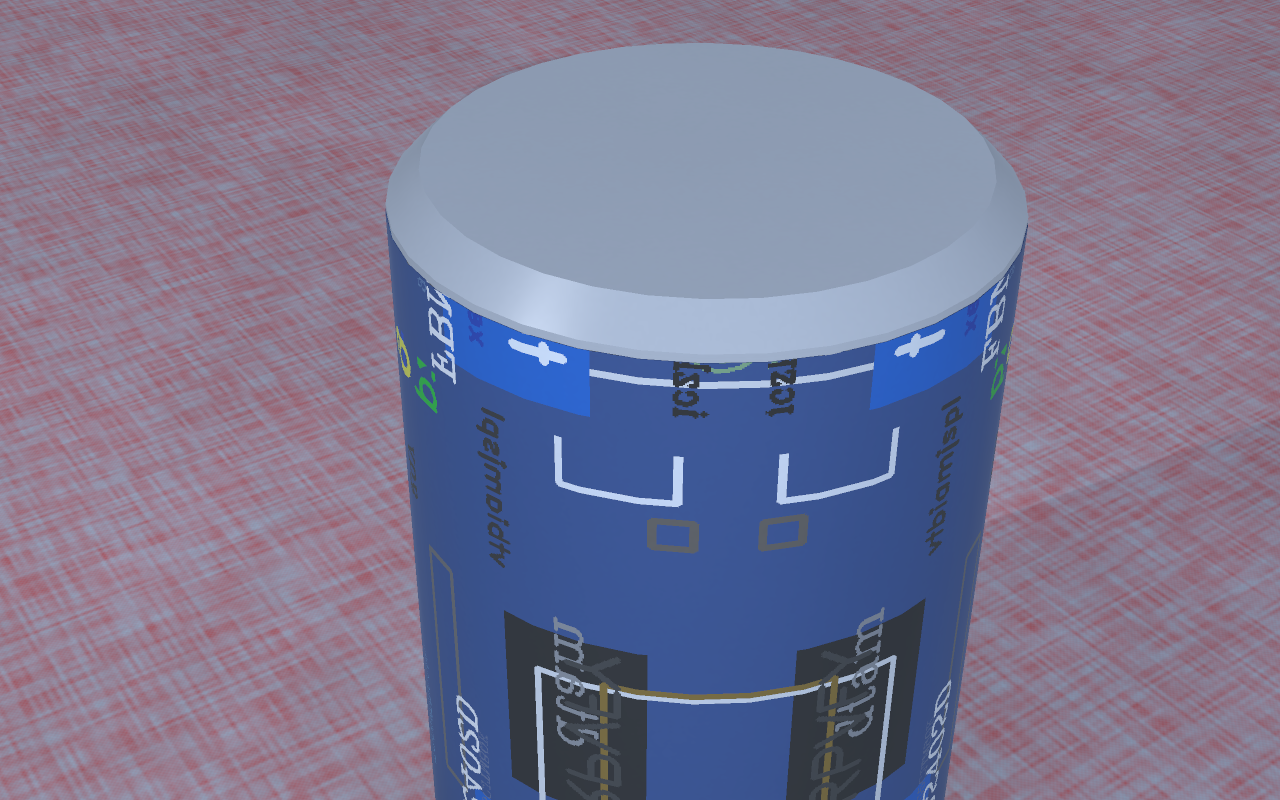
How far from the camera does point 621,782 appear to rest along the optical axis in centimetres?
20.8

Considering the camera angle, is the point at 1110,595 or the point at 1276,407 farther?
the point at 1276,407

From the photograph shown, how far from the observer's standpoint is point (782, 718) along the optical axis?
0.662 ft

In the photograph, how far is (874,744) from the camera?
21.2 centimetres

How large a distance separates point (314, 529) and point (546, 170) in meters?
0.14

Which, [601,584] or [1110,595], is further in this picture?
[1110,595]

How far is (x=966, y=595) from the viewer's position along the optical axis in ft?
0.71

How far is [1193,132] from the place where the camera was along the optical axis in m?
0.46

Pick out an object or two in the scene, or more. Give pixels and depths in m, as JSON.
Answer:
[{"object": "can", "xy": [699, 423], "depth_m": 0.177}]

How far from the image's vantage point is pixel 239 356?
369mm

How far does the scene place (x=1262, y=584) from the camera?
0.31 meters

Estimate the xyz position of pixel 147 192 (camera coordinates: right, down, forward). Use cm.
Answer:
(-12.2, -5.1, 43.2)

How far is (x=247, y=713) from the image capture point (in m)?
0.28

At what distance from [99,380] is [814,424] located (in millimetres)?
224

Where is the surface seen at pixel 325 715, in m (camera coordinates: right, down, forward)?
(-0.050, 0.051, 0.280)

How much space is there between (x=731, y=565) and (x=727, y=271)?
32 mm

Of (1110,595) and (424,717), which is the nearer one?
(424,717)

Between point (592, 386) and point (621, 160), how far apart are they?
0.03 m
